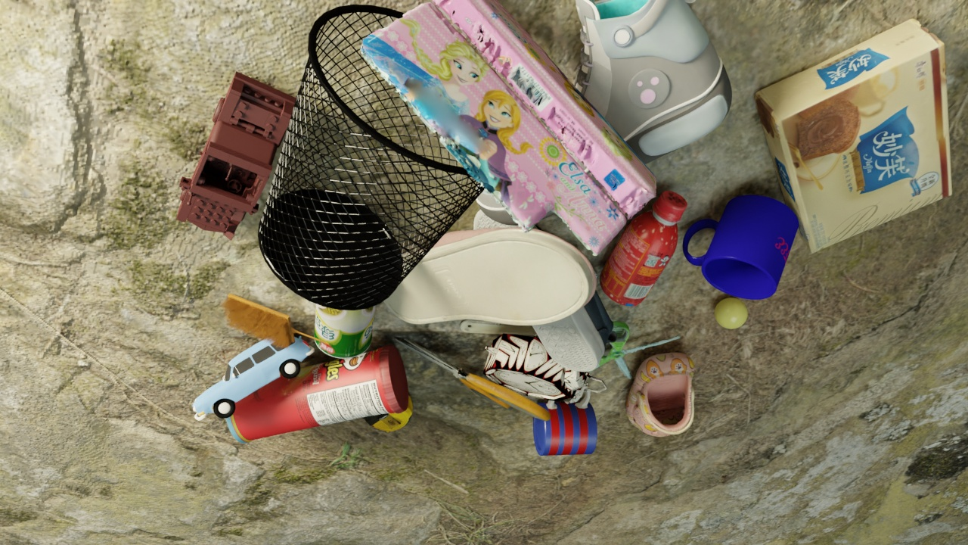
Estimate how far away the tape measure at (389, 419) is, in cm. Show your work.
Opposite edges: (365, 421), (412, 399)
Physical span parallel to the image plane: about 7.2 cm
Span in the image = sqrt((412 - 365)^2 + (421 - 399)^2) = 52 px
Focal length: about 690 px
Distance from the camera = focal length * physical span / span in the image = 690 * 7.2 / 52 = 95.5 cm
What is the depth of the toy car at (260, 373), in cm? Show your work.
Opposite edges: (192, 410), (306, 341)
Physical span parallel to the image plane: about 15.8 cm
Span in the image = sqrt((306 - 192)^2 + (410 - 341)^2) = 133 px
Distance from the camera = focal length * physical span / span in the image = 690 * 15.8 / 133 = 82.0 cm
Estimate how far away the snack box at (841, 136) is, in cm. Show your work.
Opposite edges: (769, 152), (946, 78)
Physical span parallel to the image plane: about 19.5 cm
Span in the image = sqrt((946 - 769)^2 + (152 - 78)^2) = 192 px
Distance from the camera = focal length * physical span / span in the image = 690 * 19.5 / 192 = 70.1 cm
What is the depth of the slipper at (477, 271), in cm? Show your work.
Opposite edges: (398, 286), (596, 288)
Physical span parallel to the image plane: about 20.9 cm
Span in the image = sqrt((596 - 398)^2 + (288 - 286)^2) = 198 px
Distance from the camera = focal length * physical span / span in the image = 690 * 20.9 / 198 = 72.8 cm
